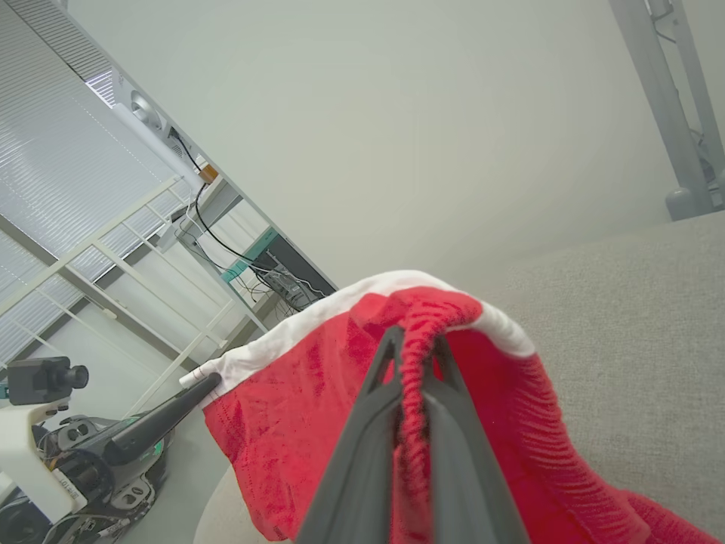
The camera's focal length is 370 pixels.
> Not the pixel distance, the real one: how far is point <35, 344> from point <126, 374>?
About 42.5 cm.
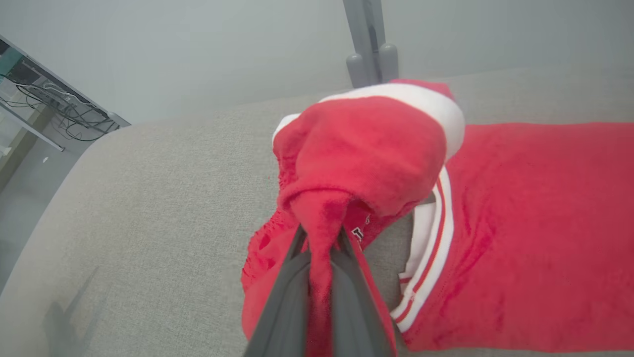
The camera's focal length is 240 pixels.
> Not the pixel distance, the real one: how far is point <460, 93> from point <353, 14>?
About 31.7 cm.
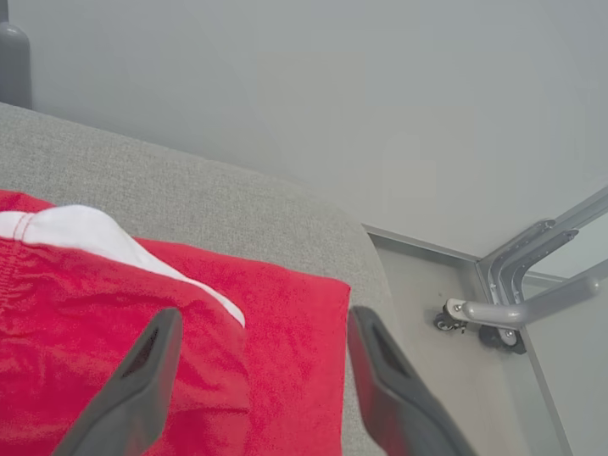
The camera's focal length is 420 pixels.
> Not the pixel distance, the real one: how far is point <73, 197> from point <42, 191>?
About 1.9 cm.
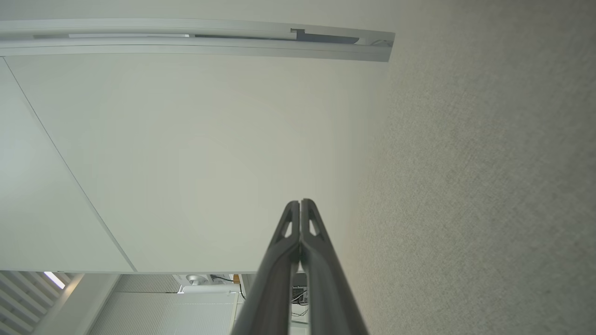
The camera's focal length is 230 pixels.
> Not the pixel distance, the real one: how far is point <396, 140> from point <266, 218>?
About 69.6 cm.
